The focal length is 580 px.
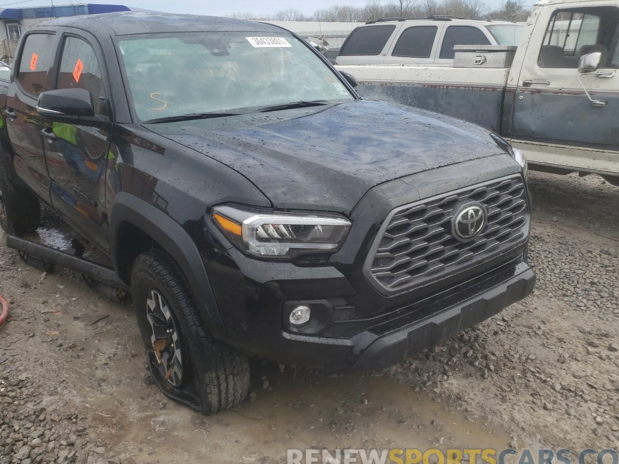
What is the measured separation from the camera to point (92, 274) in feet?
12.2

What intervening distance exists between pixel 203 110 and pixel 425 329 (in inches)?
66.8

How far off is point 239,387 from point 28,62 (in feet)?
10.2

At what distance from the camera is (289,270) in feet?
7.46

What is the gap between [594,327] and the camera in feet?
12.1

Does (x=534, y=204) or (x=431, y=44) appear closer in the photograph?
(x=534, y=204)

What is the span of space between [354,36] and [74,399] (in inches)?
322

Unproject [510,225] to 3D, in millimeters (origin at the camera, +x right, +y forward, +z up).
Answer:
(984, 2866, 31)

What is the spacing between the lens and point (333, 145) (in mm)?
2755

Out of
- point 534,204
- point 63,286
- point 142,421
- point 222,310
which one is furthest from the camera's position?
point 534,204

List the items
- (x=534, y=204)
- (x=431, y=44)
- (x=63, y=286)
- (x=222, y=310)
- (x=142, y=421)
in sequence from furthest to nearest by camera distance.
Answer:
(x=431, y=44) → (x=534, y=204) → (x=63, y=286) → (x=142, y=421) → (x=222, y=310)

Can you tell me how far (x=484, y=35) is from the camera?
27.4 feet

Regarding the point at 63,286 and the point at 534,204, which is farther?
the point at 534,204

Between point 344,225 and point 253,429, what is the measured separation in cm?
118

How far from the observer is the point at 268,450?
2671 mm

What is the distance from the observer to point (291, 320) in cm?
232

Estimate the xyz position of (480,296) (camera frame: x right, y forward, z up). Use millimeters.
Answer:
(789, 2696, -297)

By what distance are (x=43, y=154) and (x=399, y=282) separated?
2718 mm

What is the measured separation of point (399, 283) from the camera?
241 cm

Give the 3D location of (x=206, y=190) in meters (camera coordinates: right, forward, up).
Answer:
(-0.43, 2.41, 0.17)

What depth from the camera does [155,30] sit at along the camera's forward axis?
3442 millimetres

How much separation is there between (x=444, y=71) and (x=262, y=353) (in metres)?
4.77

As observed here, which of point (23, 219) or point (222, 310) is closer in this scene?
point (222, 310)
